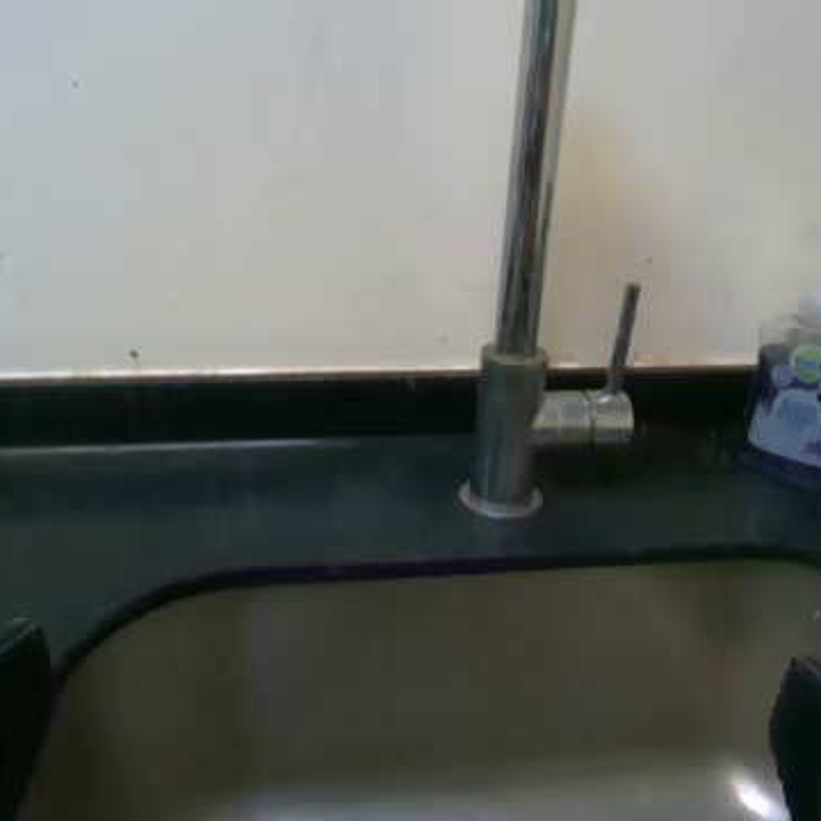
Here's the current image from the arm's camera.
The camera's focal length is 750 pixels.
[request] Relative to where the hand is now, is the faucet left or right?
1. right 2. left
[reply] 1.
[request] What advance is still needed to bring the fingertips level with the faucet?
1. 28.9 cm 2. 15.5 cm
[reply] 1.
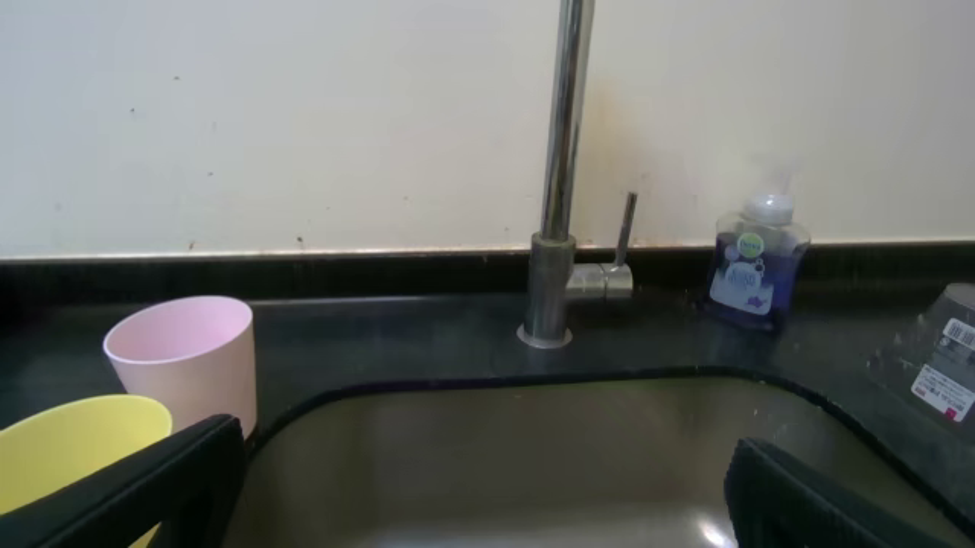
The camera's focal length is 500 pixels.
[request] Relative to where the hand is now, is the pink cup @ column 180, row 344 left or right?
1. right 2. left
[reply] 2.
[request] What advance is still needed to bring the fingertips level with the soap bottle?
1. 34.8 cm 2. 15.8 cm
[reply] 1.
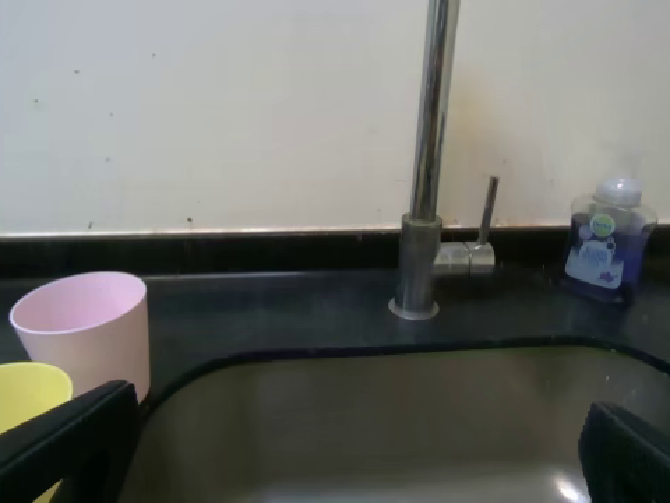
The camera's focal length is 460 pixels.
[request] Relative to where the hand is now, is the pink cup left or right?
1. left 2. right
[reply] 1.
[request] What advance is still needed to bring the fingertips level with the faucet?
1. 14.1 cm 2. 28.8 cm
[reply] 2.
